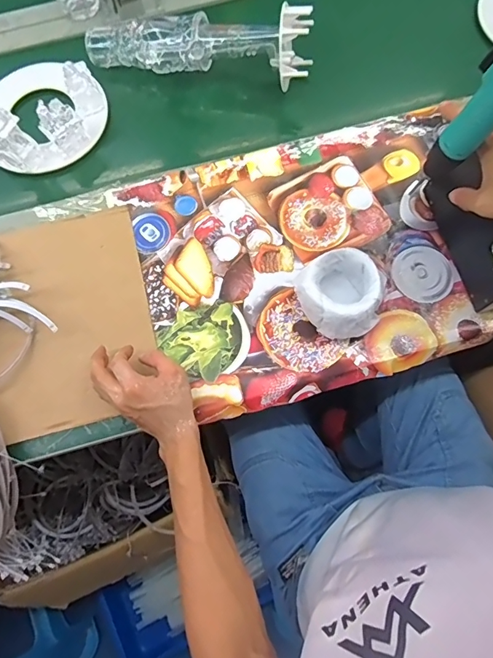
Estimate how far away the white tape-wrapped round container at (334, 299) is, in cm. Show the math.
Opposite edges: (341, 248), (340, 339)
Actual size ≈ 11.1 cm
Apparent size = √((341 - 340)² + (339 - 248)²) = 91 px
Focal length ≈ 440 px
Depth = focal length × actual size / apparent size = 440 × 11.1 / 91 = 53.7 cm
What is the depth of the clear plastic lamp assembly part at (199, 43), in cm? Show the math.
Opposite edges: (86, 53), (312, 60)
Actual size ≈ 33.1 cm
Apparent size = √((312 - 86)² + (60 - 53)²) = 226 px
Depth = focal length × actual size / apparent size = 440 × 33.1 / 226 = 64.4 cm
